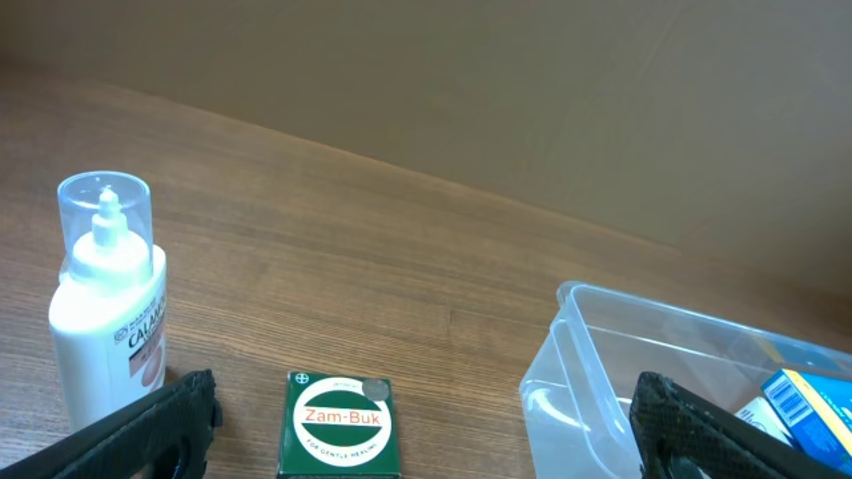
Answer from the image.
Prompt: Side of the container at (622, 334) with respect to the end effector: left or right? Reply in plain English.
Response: Should be right.

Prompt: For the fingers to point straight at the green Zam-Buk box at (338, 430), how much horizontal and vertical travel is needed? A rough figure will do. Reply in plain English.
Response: Move 48 mm left and 125 mm down.

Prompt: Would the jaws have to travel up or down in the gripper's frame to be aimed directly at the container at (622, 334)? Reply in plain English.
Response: Shift down.

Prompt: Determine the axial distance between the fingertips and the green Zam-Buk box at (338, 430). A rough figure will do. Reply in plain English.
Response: I'd say 96 mm.

